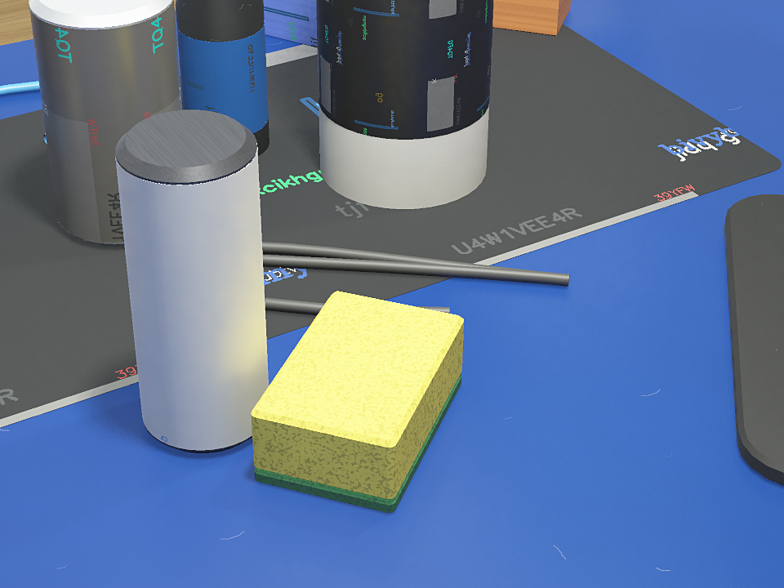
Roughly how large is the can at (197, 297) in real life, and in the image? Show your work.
Real size ≈ 13.9 cm
Edge pixels: (182, 110), (211, 452)
Size in pixels = √((211 − 182)² + (452 − 110)²) = 343 px
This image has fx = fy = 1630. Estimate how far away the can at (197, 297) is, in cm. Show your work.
Distance from the camera = focal length × real size / size in pixels = 1630 × 13.9 / 343 = 66.1 cm
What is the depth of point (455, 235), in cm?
80.6
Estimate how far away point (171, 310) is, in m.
0.62
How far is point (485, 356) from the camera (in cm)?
72.3
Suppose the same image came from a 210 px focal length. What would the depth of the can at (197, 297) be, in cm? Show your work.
Distance from the camera = focal length × real size / size in pixels = 210 × 13.9 / 343 = 8.5 cm
